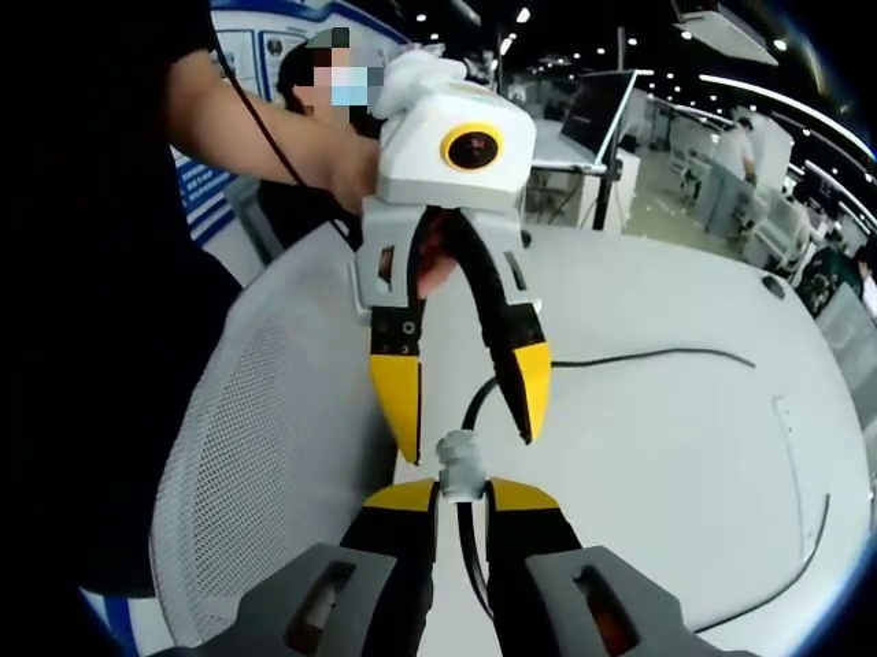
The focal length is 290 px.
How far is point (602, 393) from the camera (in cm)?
29.3
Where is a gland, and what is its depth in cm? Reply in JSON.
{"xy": [462, 459], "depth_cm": 11.3}
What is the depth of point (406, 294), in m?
0.13
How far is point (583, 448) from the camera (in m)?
0.25
